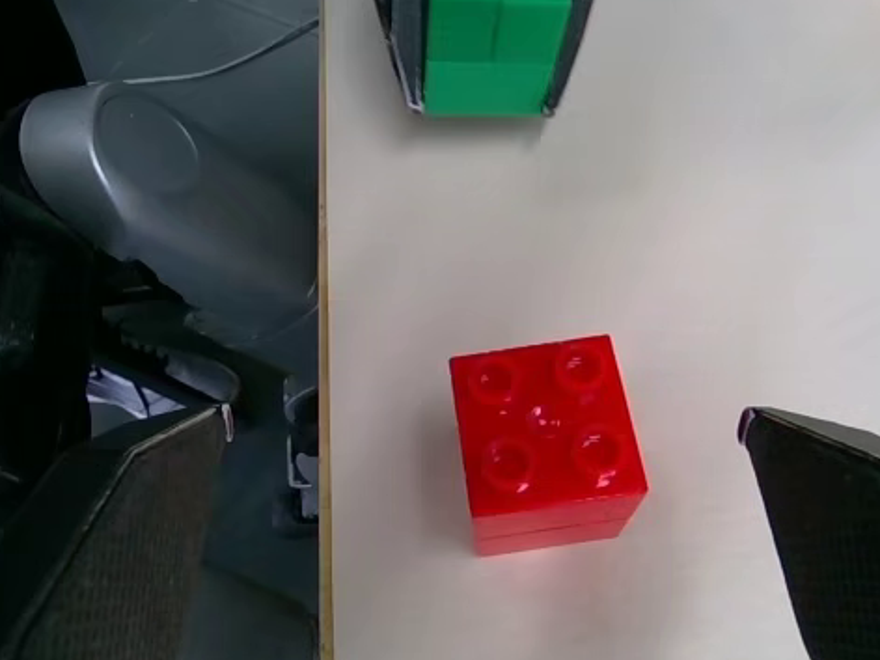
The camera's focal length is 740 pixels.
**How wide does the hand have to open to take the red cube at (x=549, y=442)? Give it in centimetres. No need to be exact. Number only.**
3

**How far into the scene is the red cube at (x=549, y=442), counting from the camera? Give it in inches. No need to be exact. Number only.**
5

